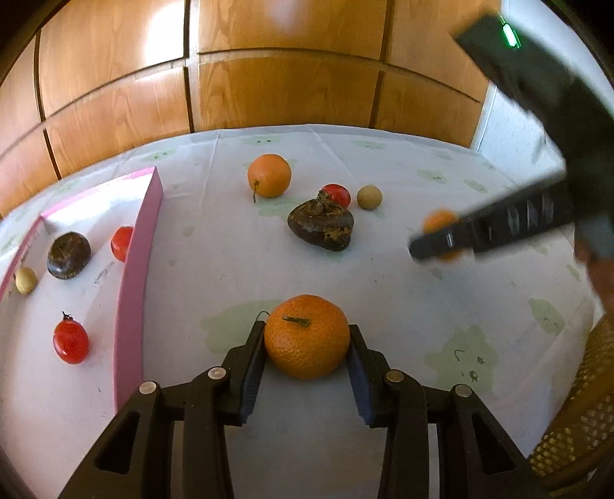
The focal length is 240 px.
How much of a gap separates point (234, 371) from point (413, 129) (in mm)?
639

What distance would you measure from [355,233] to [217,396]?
16.3 cm

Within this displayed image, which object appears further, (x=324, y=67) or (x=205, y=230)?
(x=324, y=67)

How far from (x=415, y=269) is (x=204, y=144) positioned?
0.351m

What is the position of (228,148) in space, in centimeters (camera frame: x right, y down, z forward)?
(-11.4, -17.6, 30.5)

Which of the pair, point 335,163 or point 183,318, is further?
point 335,163

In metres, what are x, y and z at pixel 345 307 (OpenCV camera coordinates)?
(0.025, 0.025, 0.143)

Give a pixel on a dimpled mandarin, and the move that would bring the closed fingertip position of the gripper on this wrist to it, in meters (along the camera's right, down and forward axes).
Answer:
[307, 339], offset (0.001, -0.005, -0.037)

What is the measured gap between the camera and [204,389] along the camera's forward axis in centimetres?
6.6

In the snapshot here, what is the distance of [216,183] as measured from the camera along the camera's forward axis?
233 millimetres

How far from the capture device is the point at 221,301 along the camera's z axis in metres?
0.137

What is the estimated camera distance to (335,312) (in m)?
0.106

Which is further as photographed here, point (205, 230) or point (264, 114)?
point (264, 114)

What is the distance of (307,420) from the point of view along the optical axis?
0.311 feet

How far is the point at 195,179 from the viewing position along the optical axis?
9.40 inches

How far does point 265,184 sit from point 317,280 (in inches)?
4.15

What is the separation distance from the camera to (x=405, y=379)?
72mm

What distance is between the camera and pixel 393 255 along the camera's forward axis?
180 millimetres
